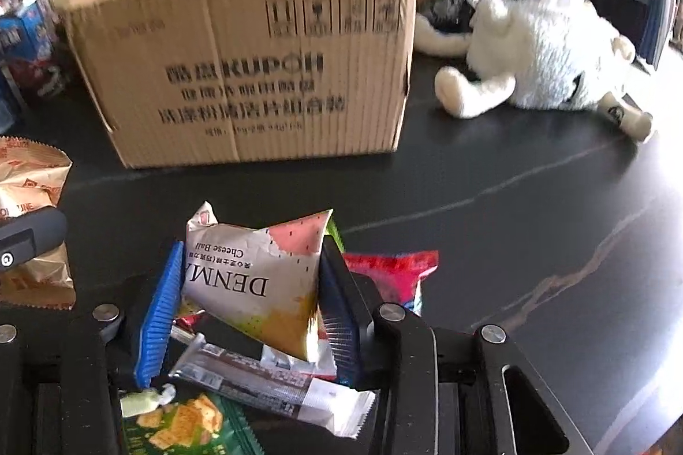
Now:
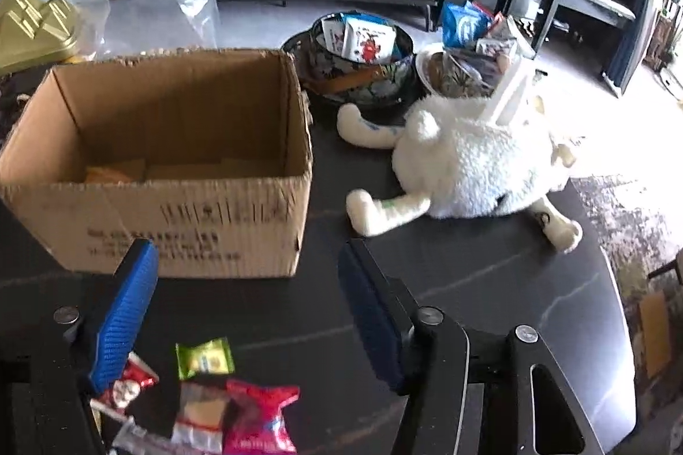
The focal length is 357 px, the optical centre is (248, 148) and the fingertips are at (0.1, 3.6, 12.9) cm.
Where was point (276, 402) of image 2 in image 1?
[413, 272]
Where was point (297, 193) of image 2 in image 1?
out of view
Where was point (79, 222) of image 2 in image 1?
[159, 56]
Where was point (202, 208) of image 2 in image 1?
[311, 5]
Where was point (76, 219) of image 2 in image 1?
[157, 51]
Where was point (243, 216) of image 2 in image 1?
[355, 20]
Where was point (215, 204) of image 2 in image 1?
out of view
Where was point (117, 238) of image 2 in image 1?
[203, 77]
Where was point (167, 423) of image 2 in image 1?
[253, 343]
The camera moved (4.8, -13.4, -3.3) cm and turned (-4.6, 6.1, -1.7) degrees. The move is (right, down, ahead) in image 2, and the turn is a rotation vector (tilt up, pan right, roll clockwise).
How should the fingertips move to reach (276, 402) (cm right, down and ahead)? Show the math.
Same point in image 1: (413, 272)
Lens distortion: too large to triangulate
Depth ≈ 21.8 cm
Right of the camera ≈ 2.1 cm
Down from the camera ≈ 19.1 cm
From the fingertips = (right, down, depth) - fingertips = (2.1, 19.1, 21.8) - (0.1, 3.6, 12.9) = (2.0, 15.5, 8.9) cm
Would the fingertips close on that exact spot? no
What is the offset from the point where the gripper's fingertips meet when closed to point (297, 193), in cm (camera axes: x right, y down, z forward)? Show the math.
Same point in image 1: out of view, so can't triangulate
Depth ≈ 21.1 cm
Right of the camera = (x - centre x) × depth / focal length = (297 - 248) × 21.1 / 357 = 2.9 cm
Down from the camera = (y - centre y) × depth / focal length = (193 - 148) × 21.1 / 357 = 2.7 cm
From the fingertips = (right, down, depth) - fingertips = (2.9, 2.7, 21.1) - (0.1, 3.6, 12.9) = (2.8, -0.9, 8.2) cm
Would the fingertips close on that exact spot? no
